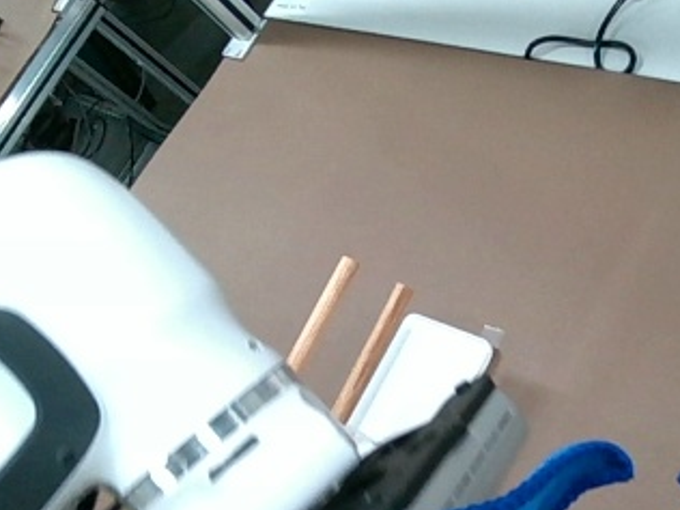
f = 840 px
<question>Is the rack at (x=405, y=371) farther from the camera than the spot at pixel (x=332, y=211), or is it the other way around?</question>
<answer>The spot at pixel (x=332, y=211)</answer>
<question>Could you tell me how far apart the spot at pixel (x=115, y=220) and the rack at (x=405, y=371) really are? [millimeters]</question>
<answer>478 millimetres</answer>
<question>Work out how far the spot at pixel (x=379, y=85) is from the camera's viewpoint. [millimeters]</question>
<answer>1007 millimetres</answer>
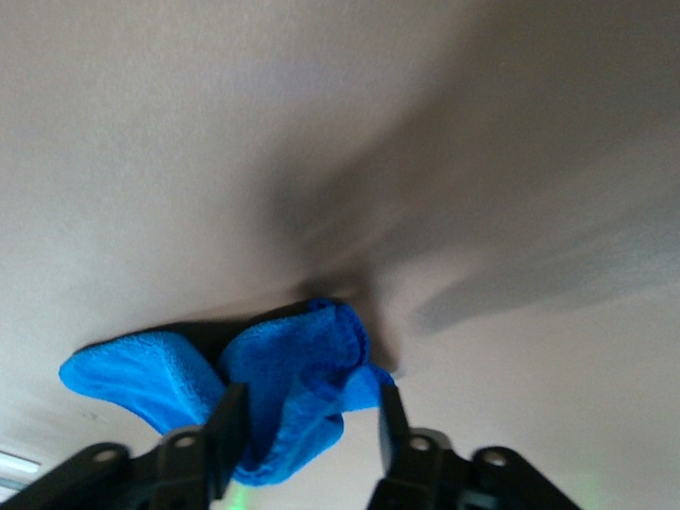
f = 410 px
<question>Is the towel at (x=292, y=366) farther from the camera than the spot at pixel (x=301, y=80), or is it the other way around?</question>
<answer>The towel at (x=292, y=366)</answer>
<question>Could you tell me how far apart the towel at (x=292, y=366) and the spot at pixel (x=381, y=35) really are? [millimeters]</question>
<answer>133 millimetres</answer>
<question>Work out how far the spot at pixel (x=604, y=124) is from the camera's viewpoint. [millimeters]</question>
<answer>99 millimetres</answer>
